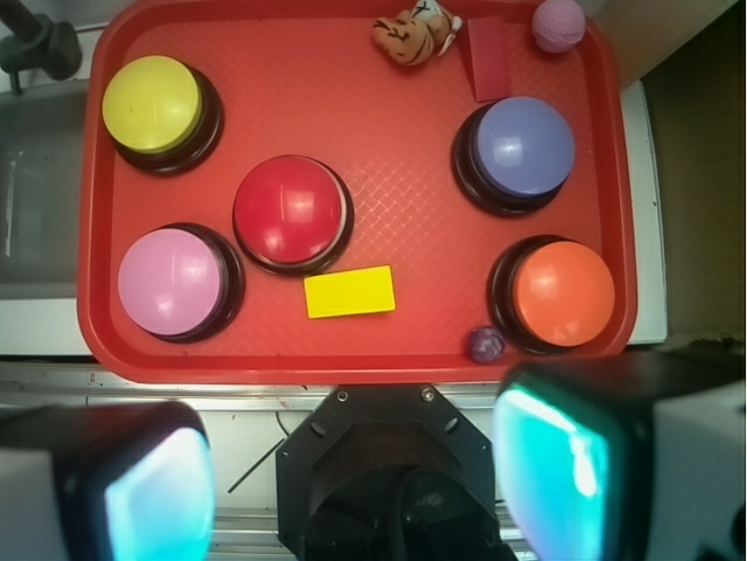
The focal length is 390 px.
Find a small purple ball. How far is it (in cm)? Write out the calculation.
Pixel: (486, 339)
Edge pixels: (468, 344), (504, 344)
Size in the image = 504 - 468 = 36 px
Real size ~ 2.5 cm
Distance = focal length * real size / size in the image = 390 * 2.5 / 36 = 27.1 cm
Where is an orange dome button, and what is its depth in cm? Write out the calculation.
Pixel: (564, 286)
Edge pixels: (564, 241), (564, 346)
Size in the image = 346 - 241 = 105 px
Real size ~ 7.1 cm
Distance = focal length * real size / size in the image = 390 * 7.1 / 105 = 26.4 cm
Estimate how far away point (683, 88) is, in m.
0.266
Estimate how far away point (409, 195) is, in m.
0.293
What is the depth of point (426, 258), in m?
0.291
